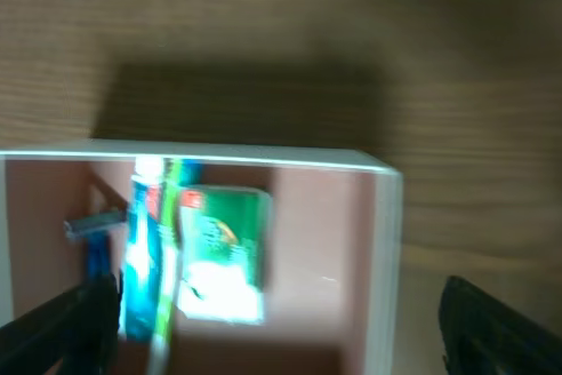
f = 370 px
Sliding the container seen at (x=323, y=334) over to the green soap pack would move it in the image in this vertical direction: up.
On the horizontal axis of the image, the gripper is positioned relative to the green soap pack on the right.
In the image, the sideways direction toward the container seen at (x=323, y=334) for the gripper is right.
